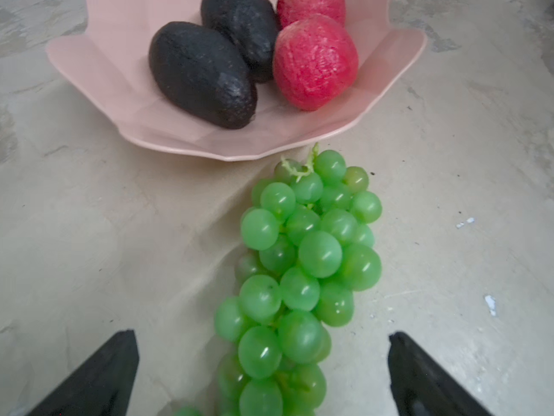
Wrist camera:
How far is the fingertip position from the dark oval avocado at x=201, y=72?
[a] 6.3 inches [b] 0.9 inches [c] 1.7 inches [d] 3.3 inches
a
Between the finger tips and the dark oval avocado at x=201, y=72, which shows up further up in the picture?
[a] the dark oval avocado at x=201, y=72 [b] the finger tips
a
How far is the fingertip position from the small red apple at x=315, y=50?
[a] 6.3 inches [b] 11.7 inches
a
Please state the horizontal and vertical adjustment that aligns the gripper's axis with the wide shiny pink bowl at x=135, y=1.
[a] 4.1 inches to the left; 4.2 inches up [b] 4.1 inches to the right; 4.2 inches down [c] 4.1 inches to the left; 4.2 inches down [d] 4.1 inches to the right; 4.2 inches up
a
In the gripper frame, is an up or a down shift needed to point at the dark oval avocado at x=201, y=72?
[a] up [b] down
a
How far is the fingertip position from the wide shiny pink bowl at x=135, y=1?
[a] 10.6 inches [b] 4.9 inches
a
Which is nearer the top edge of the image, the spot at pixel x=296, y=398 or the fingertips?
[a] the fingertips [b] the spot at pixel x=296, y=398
a
